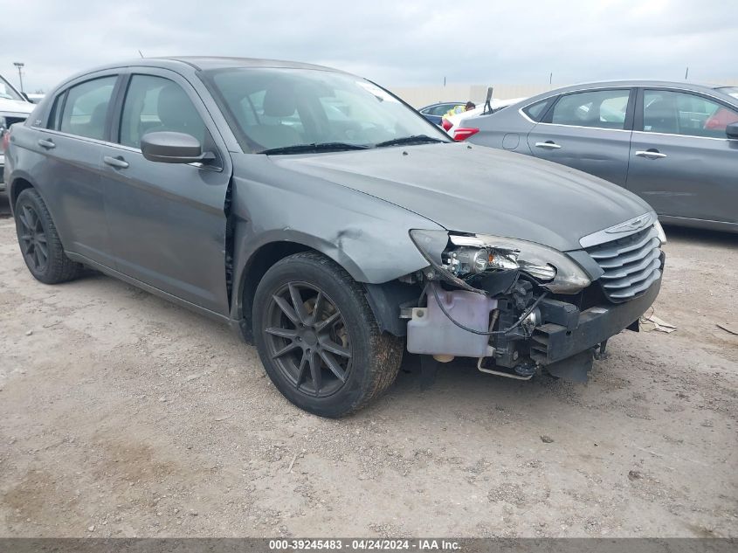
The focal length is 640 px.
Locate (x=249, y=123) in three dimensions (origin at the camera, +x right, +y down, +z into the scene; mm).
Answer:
(-608, -776, 3230)

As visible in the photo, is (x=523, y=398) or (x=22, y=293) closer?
(x=523, y=398)

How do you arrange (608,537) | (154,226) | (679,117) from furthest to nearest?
(679,117) → (154,226) → (608,537)

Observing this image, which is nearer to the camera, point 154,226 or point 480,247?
point 480,247

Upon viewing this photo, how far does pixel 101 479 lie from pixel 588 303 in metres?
2.12

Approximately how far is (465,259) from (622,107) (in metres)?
4.57

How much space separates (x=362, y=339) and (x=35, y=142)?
10.9 ft

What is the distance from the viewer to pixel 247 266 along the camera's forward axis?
305 centimetres

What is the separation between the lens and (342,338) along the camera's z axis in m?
2.89

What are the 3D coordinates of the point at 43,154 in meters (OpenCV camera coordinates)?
(-2.30, -0.86, 4.50)

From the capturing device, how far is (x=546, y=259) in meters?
2.49

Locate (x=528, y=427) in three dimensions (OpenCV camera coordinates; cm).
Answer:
(73, 69, 290)

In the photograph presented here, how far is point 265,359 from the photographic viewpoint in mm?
3107

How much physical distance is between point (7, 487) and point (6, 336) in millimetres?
1764

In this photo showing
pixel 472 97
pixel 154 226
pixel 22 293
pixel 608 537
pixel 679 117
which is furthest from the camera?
pixel 472 97

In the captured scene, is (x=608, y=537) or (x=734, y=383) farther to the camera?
(x=734, y=383)

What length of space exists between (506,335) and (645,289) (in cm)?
82

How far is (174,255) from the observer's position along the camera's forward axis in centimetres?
344

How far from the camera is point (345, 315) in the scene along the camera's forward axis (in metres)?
2.67

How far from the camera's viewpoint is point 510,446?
2.75 metres

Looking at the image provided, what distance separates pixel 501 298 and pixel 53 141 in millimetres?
3487

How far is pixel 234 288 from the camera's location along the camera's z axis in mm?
3139

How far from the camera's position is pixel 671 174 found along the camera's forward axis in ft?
19.1
